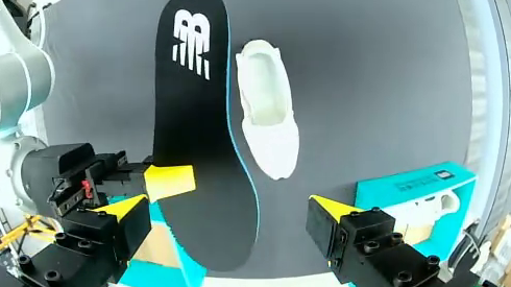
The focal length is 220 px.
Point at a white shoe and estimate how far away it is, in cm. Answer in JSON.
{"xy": [269, 125], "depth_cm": 32.1}
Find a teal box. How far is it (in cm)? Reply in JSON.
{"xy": [146, 274], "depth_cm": 53.6}
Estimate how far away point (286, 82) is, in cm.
37.7
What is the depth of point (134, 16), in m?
0.499
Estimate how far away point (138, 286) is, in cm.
47.9
